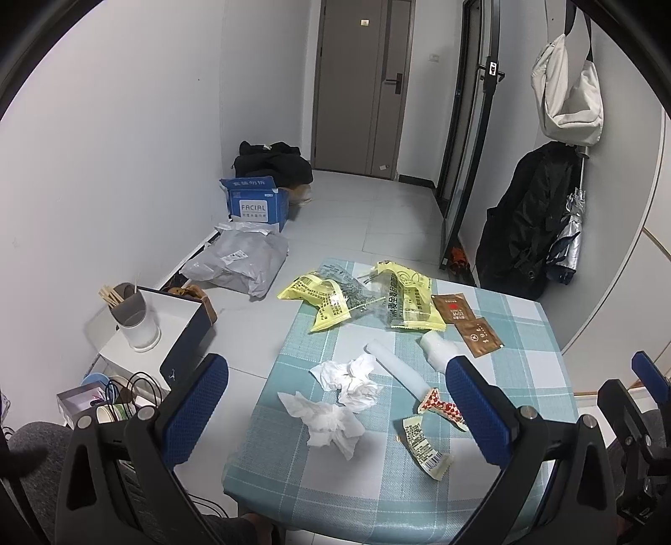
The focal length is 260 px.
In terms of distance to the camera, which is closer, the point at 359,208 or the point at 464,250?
the point at 464,250

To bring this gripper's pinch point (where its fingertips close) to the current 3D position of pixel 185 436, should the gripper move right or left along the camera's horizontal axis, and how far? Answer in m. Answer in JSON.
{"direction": "left", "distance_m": 0.048}

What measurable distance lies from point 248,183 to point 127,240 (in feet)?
2.019

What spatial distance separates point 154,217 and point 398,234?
1187 mm

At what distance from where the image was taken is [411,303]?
31.9 centimetres

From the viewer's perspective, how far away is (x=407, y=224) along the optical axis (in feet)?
4.908

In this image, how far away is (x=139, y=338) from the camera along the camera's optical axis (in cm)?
52.5

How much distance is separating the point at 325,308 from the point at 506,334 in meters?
0.275

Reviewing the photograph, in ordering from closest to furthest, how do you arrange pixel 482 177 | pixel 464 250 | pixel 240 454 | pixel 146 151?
pixel 240 454, pixel 146 151, pixel 482 177, pixel 464 250

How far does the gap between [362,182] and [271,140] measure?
34.65 inches

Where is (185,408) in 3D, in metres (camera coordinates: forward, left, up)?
(0.067, 0.048, -0.040)

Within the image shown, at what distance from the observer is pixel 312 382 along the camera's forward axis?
10.19 inches

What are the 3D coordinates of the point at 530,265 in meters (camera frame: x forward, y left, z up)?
(0.458, -0.440, 0.046)

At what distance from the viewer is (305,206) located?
158.5 cm

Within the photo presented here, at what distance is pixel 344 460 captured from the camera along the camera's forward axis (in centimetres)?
19.6

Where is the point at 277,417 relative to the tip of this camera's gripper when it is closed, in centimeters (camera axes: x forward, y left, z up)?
(9.4, 5.5, -9.3)

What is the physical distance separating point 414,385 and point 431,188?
2303mm

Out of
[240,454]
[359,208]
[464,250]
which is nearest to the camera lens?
[240,454]

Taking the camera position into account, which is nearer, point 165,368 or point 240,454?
point 240,454

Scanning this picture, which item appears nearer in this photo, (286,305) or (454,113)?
(286,305)

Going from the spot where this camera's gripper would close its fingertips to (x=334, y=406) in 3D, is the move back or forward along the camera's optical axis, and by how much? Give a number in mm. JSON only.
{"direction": "forward", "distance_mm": 109}

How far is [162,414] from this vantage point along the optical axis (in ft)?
0.197

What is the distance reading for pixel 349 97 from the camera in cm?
182.5

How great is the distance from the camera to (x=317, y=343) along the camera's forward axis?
299 mm

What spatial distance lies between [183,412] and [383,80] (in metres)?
2.443

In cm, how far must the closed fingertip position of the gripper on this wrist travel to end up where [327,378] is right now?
14.1

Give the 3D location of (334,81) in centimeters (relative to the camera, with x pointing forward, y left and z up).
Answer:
(174.5, 0.0, 179.0)
